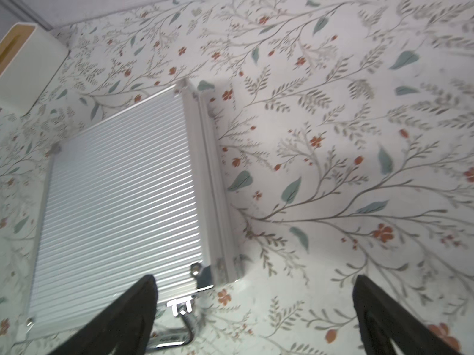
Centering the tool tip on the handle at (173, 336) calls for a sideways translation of 9 centimeters left.
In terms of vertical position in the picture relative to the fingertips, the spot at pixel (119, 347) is further down.
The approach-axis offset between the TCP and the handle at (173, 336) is 5 centimeters.
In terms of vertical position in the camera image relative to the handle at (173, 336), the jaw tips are further up.
